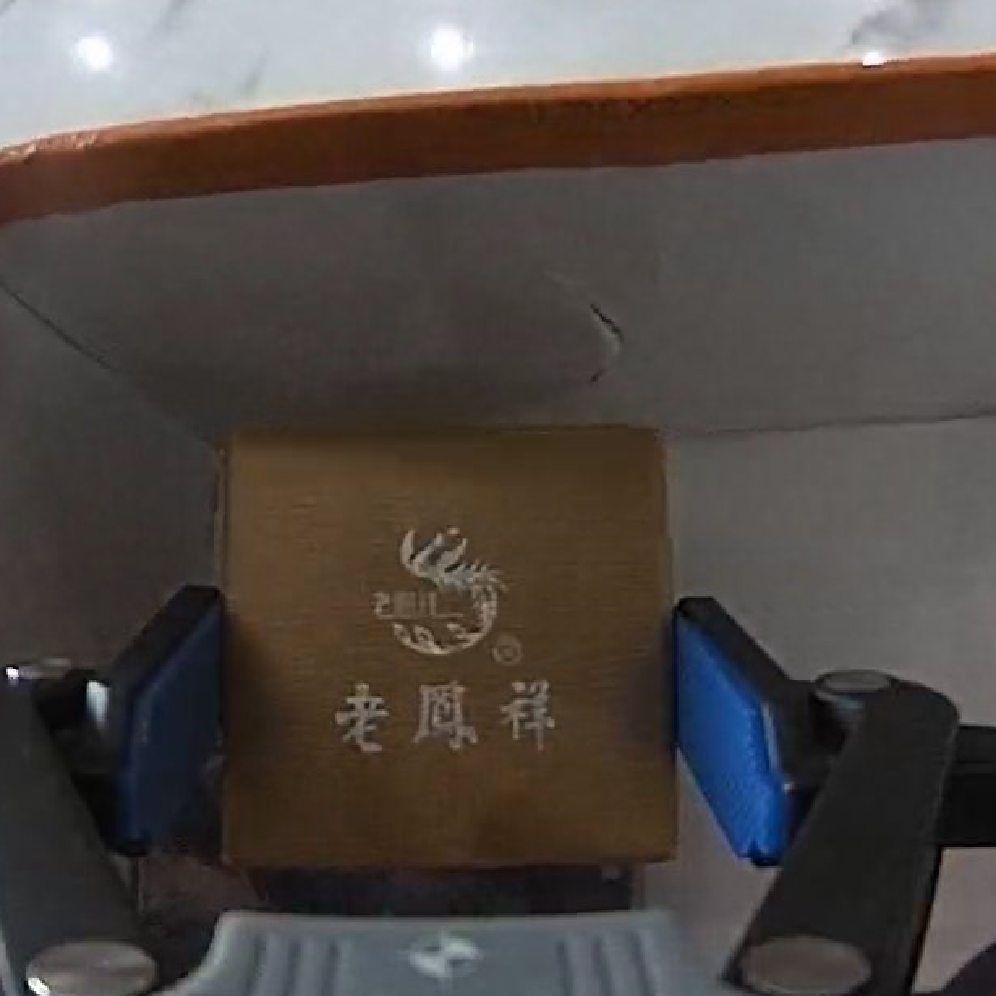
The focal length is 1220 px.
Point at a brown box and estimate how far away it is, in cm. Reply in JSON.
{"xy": [451, 663], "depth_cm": 12.5}
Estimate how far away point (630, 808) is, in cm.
12.0
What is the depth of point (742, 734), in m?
0.099
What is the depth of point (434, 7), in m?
0.296
